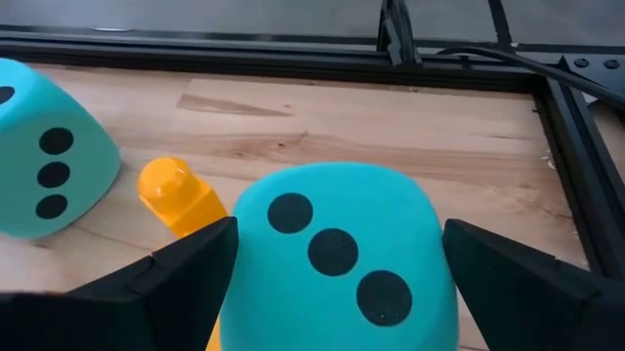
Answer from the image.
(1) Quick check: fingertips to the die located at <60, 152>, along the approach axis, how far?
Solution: approximately 0.083m
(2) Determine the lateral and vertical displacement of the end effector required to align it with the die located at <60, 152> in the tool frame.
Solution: left by 0.160m, then up by 0.004m
